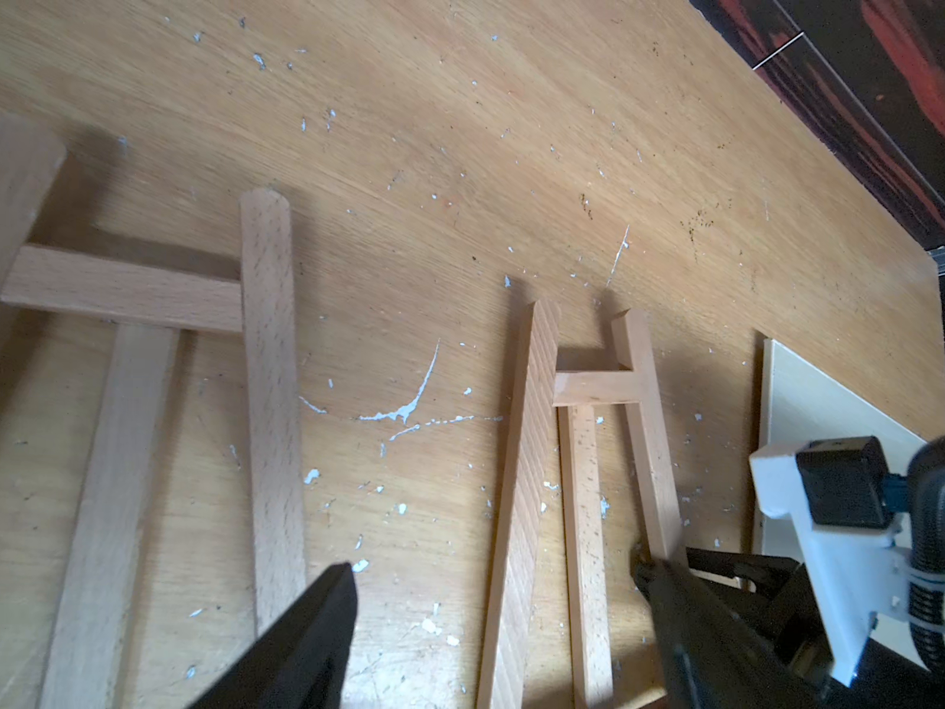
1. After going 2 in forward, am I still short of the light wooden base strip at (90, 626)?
No.
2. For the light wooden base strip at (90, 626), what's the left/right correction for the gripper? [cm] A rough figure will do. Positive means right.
-14
